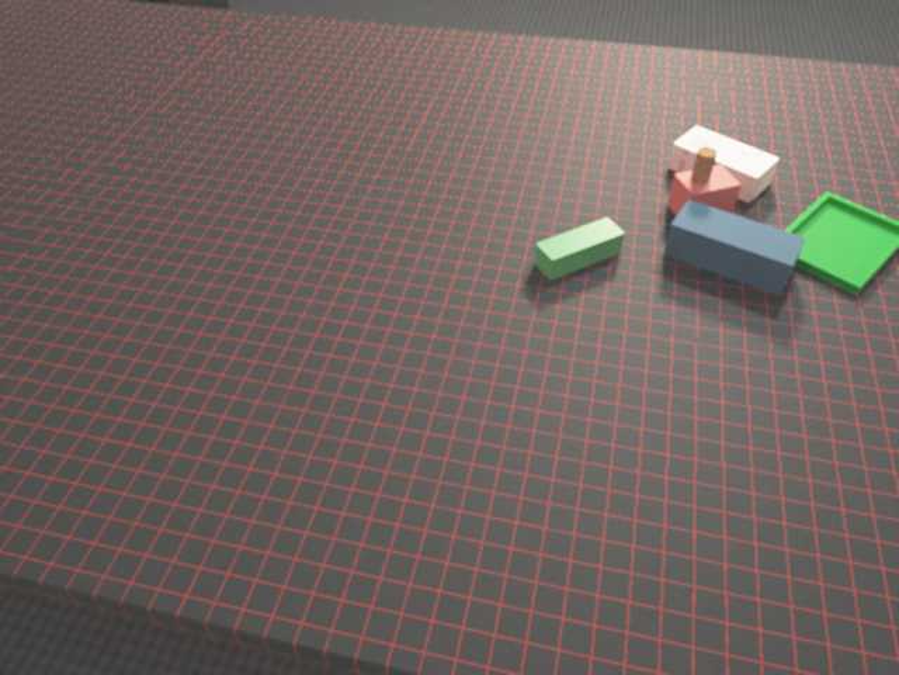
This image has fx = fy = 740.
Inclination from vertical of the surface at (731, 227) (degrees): 90
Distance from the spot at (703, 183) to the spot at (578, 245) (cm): 17.5
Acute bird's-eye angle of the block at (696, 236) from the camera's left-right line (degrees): 33
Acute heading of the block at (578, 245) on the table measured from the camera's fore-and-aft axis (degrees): 63
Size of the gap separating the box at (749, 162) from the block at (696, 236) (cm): 9.0
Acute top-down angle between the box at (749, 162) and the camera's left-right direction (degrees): 43
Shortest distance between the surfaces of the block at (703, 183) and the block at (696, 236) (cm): 0.9
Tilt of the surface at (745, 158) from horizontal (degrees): 0
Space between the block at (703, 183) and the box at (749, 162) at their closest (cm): 1.3
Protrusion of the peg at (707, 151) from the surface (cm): 3.6
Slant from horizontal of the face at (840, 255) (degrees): 0
